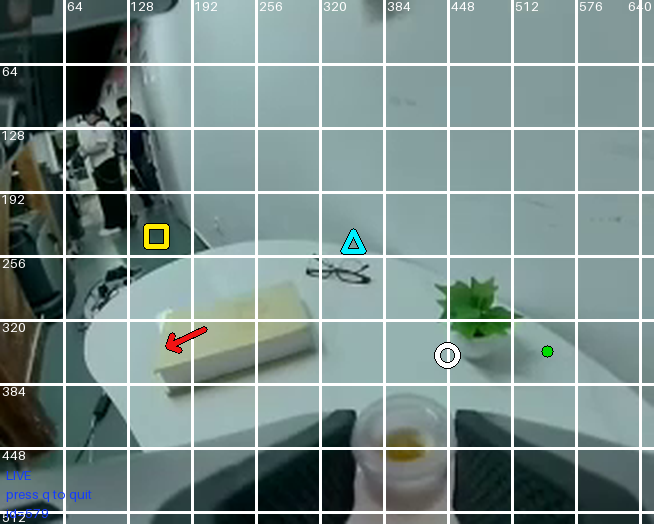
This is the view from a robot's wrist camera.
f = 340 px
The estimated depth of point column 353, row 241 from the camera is 33.9 in.
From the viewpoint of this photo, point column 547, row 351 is 15.2 in away.
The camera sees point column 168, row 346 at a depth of 19.2 in.
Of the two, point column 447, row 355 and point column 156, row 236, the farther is point column 156, row 236.
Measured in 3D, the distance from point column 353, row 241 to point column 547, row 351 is 21.7 in.
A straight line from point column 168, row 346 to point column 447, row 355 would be 15.3 in long.
